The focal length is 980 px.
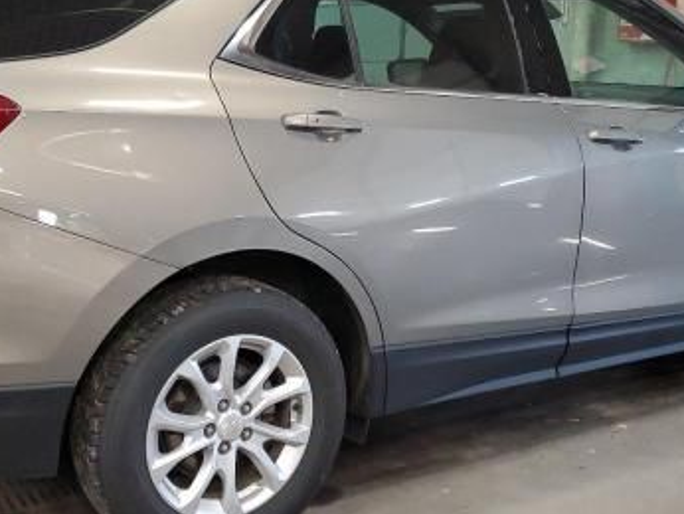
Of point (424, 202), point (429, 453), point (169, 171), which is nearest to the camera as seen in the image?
point (169, 171)

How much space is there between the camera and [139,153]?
1999 mm

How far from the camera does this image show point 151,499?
6.95ft

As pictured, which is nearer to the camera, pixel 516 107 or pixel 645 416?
pixel 516 107

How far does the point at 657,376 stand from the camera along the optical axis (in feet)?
12.6

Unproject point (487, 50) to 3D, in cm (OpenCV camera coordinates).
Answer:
(40, -56, 267)

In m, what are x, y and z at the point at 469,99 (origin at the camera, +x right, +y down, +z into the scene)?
(0.33, -0.41, 2.55)

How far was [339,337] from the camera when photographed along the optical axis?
8.13 ft

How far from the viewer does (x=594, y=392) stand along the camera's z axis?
362 cm

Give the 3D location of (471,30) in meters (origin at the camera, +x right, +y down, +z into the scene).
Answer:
(0.35, -0.62, 2.68)

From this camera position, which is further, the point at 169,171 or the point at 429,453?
the point at 429,453

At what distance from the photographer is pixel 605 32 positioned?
10.2ft

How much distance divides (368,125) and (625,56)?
1050 millimetres

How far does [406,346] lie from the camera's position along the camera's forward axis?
8.10ft

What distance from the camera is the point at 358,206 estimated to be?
7.54ft

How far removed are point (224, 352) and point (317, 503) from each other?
66 centimetres

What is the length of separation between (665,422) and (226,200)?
195 centimetres

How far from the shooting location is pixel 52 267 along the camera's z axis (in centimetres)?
193

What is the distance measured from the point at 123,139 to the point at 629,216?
1561 mm

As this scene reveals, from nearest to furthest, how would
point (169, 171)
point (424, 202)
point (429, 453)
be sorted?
point (169, 171)
point (424, 202)
point (429, 453)

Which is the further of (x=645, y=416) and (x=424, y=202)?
(x=645, y=416)

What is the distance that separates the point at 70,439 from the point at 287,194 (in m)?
0.72

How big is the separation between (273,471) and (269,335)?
34cm
